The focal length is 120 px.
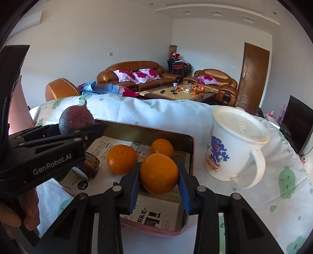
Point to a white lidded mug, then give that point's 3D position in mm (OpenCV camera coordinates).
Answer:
(234, 143), at (93, 10, 124)

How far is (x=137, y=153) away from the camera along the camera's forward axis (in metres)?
0.216

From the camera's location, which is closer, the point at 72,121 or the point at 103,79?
the point at 72,121

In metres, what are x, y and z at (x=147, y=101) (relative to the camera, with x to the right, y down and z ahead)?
(-0.025, -0.082, 0.284)

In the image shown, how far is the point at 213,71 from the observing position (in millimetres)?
3027

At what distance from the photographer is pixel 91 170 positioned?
0.153 metres

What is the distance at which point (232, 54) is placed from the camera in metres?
2.632

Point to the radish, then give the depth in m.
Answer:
[76,119], 0.116 m

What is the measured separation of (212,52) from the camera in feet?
9.786

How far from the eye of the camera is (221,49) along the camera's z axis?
9.001 ft

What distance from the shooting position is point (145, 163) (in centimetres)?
10.4

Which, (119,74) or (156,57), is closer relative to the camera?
(119,74)

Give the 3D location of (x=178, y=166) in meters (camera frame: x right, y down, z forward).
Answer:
(0.019, 0.029, 0.108)

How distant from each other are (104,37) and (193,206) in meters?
3.146

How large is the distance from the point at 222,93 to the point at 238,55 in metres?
1.755

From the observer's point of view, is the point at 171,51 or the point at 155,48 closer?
the point at 155,48

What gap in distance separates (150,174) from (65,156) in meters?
0.069

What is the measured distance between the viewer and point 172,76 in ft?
10.240

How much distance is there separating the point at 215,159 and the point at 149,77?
276.8 cm
